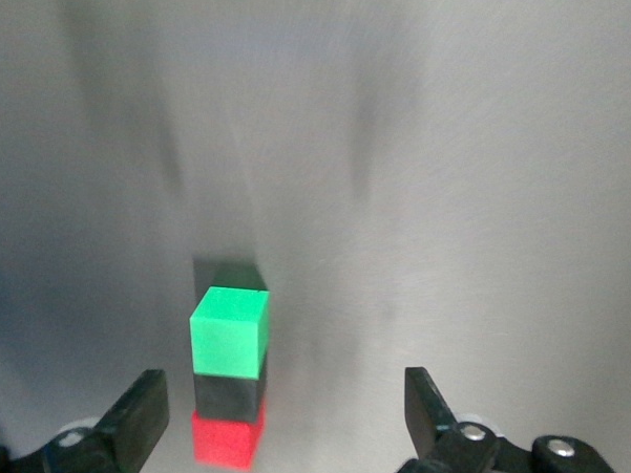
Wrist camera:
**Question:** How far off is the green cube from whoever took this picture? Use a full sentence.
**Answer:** Along the camera's viewing axis, the green cube is 19.1 cm out.

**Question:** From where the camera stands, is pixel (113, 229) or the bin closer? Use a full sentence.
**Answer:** I can't spot any bin.

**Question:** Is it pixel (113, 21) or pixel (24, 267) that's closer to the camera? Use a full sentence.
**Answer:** Between pixel (113, 21) and pixel (24, 267), the one closer to the camera is pixel (113, 21).

